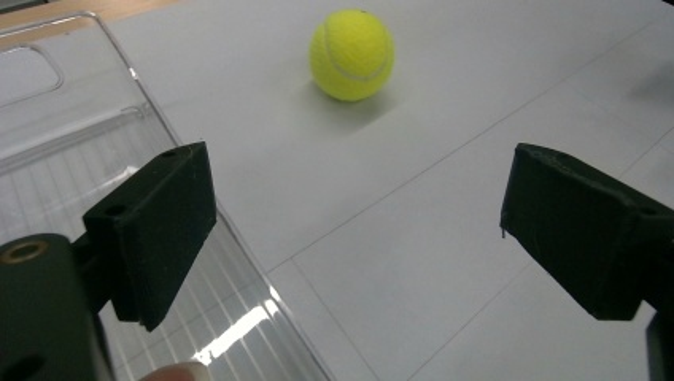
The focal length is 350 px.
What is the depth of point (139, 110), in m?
0.264
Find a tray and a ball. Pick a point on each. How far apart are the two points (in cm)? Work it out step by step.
Tray: pixel (54, 150), depth ≈ 23.8 cm
Ball: pixel (353, 53), depth ≈ 23.9 cm
Offset across the image ≈ 21.9 cm
Depth offset = 23.9 - 23.8 = 0.1 cm
Straight-line distance = √(offset across the image² + depth offset²) = √(21.9² + 0.1²) = 21.9 cm
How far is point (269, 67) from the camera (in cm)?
30.5
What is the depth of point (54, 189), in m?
0.221
